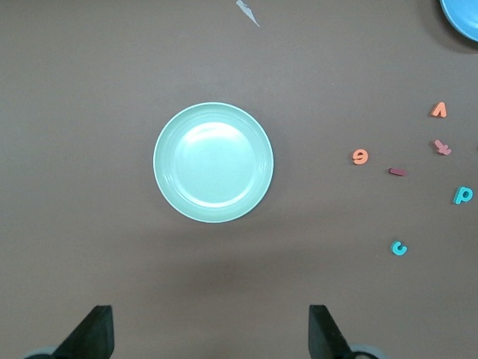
**Question:** How distant is the plate seen at <214, 157> from the gripper fingertips? No need to be exact.
**Answer:** 16 inches

